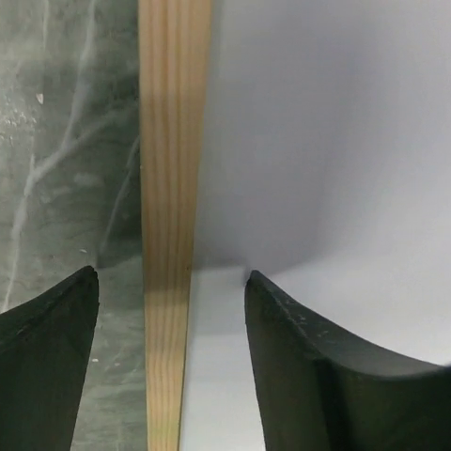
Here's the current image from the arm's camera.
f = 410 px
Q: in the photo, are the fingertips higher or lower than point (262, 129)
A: lower
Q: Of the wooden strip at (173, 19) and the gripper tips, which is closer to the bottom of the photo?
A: the gripper tips
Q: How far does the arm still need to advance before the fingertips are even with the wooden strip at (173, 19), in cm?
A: 2.5 cm
